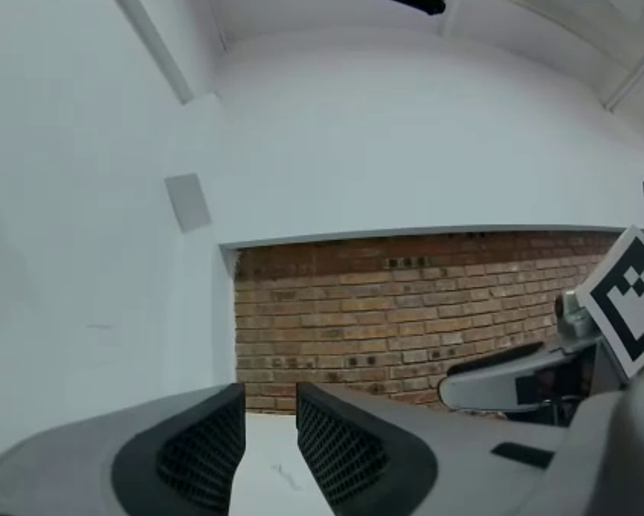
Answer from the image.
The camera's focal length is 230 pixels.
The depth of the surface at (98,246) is 40.7 centimetres.
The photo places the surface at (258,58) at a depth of 123.7 centimetres.
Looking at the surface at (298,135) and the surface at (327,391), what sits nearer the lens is the surface at (327,391).
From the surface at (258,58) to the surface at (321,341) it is 174.4 centimetres.
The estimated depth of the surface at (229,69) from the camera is 120.1 centimetres.
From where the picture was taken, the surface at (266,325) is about 94.0 centimetres away.
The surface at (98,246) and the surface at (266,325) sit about 70.2 centimetres from each other.
